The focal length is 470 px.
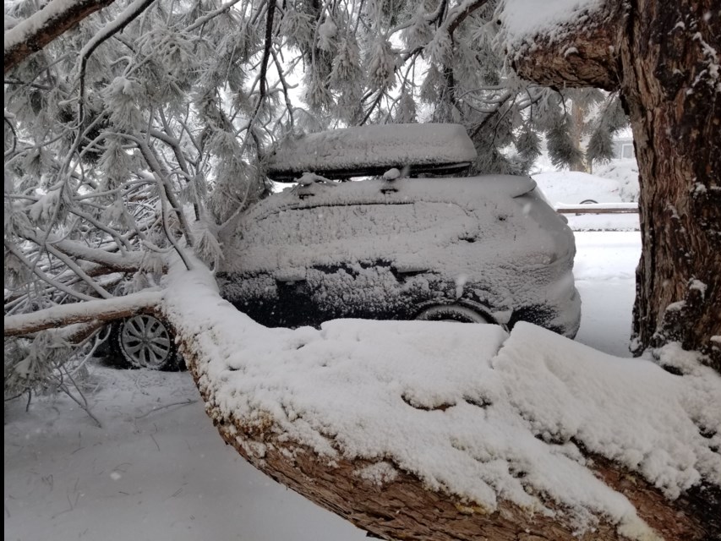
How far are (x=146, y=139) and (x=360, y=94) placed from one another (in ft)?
6.46

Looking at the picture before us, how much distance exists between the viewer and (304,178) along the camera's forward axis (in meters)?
3.86

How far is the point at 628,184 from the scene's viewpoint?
10918 mm

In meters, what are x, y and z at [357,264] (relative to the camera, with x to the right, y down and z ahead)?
(-0.02, -0.05, 3.66)

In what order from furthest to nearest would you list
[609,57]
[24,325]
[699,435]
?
[24,325] > [609,57] > [699,435]

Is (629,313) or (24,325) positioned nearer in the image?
(24,325)

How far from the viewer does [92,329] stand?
3.27m

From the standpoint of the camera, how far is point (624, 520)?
1.24 m

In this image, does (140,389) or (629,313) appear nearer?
(140,389)

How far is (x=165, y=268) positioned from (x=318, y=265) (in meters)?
1.13

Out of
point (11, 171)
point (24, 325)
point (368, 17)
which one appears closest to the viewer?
point (24, 325)

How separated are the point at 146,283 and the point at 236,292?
0.70 metres

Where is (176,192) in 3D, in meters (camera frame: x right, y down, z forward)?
(-1.46, -0.62, 3.78)

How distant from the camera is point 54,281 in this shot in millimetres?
3014

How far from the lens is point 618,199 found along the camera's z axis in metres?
11.8

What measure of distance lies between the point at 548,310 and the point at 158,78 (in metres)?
2.98

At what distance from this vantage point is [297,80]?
180 inches

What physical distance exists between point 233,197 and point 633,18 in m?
2.99

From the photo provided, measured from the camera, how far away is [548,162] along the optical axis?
6.41 meters

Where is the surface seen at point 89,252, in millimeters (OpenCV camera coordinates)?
(-1962, -131, 3448)

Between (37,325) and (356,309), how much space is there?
2079 mm

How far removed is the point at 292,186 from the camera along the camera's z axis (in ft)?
13.1

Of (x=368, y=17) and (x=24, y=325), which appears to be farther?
(x=368, y=17)
